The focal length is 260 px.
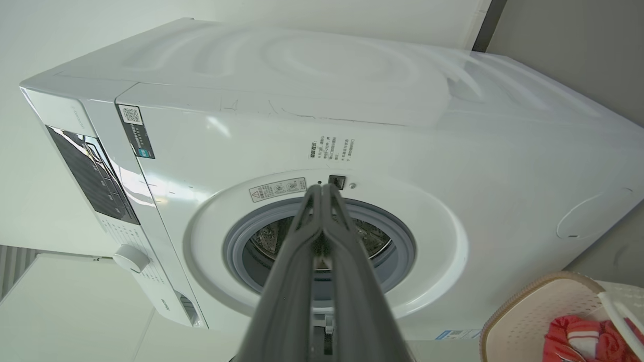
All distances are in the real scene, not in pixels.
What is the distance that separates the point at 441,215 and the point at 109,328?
1465 millimetres

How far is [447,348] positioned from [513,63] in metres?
0.89

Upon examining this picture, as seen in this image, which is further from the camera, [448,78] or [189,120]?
[448,78]

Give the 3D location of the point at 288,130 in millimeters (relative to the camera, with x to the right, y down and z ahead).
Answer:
(-36, -54, 273)

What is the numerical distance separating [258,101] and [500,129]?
0.27 metres

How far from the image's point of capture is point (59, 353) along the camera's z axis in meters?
0.97

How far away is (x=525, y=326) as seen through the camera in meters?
0.48

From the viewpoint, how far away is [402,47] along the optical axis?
0.63m

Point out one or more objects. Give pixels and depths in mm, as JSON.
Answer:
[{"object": "porthole", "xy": [233, 254], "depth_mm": 446}]

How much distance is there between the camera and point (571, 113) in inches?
14.66

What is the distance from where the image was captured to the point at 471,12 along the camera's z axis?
71.2 cm

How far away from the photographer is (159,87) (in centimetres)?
28.1

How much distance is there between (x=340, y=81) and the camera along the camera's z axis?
14.20 inches

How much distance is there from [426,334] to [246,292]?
1.549 ft

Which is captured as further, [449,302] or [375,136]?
[449,302]

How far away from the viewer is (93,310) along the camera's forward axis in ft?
3.76

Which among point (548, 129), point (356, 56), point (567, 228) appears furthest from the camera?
point (356, 56)

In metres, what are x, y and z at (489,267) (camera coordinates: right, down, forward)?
(0.295, 0.151, 0.450)
